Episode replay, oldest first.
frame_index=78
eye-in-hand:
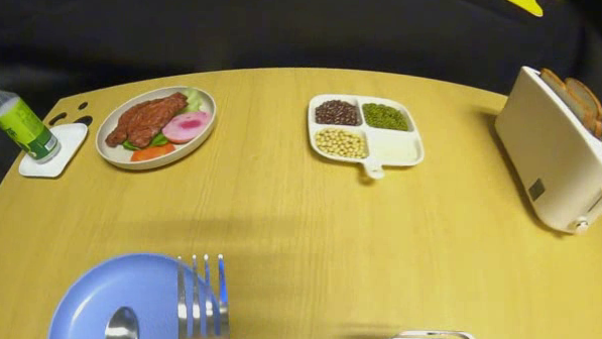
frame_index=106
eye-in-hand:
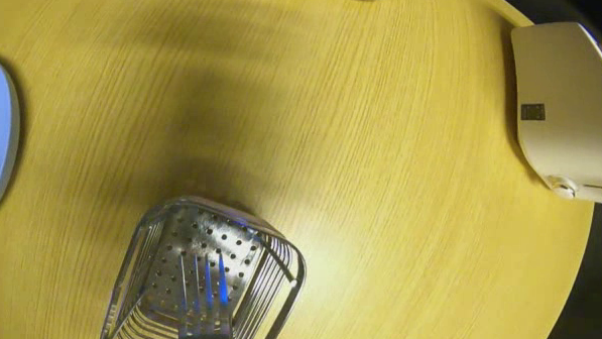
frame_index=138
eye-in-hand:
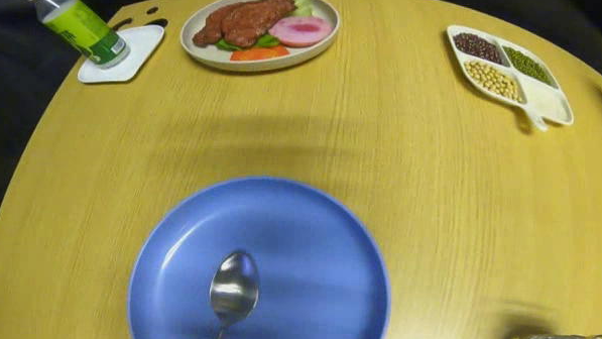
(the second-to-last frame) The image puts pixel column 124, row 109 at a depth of 21.5 centimeters.
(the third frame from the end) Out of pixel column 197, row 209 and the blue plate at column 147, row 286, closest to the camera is the blue plate at column 147, row 286.
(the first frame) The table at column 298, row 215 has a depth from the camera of 38.2 centimeters.
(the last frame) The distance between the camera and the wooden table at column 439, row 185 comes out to 27.9 centimeters.
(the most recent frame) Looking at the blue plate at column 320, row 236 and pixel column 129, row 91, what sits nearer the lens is the blue plate at column 320, row 236.
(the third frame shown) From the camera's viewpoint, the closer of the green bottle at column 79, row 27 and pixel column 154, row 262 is pixel column 154, row 262.
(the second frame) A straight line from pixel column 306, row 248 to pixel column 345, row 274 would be 3.9 centimeters long.
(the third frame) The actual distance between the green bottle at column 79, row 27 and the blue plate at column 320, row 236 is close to 43.6 centimeters.
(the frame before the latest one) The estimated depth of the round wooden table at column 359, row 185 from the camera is 24.4 centimeters.
